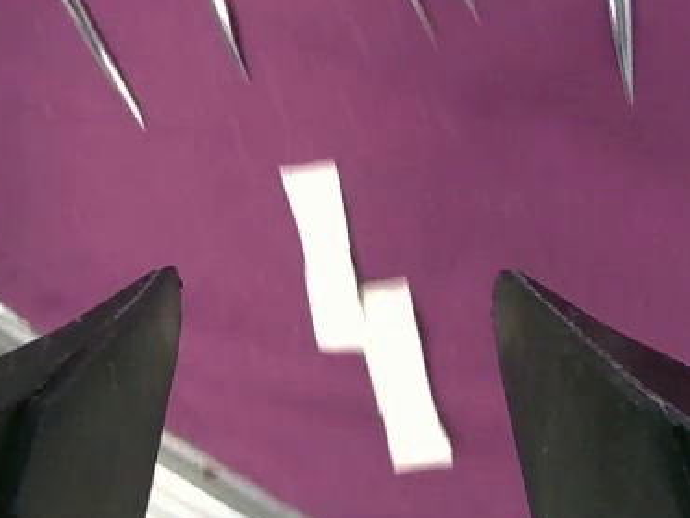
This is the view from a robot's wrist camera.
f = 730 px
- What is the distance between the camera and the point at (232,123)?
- It's roughly 269 millimetres from the lens.
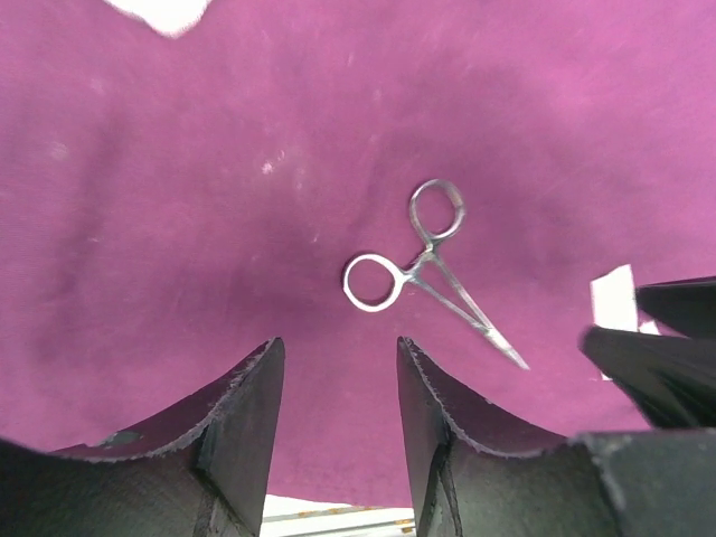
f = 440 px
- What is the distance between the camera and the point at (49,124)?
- It's roughly 133 millimetres from the lens.
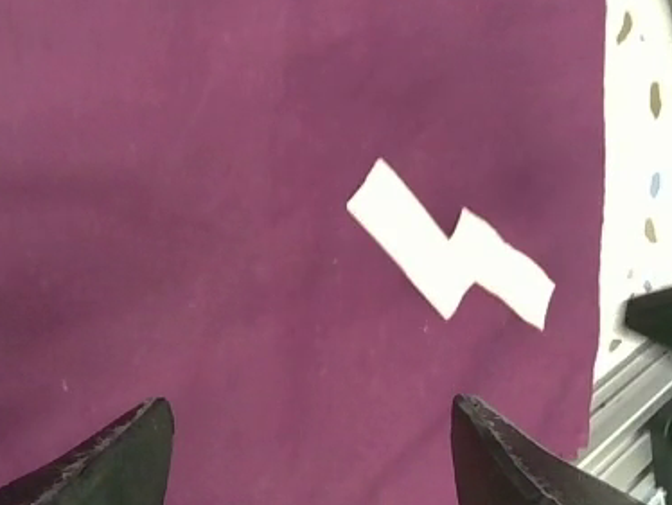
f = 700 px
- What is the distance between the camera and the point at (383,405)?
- It's roughly 274 millimetres from the lens.
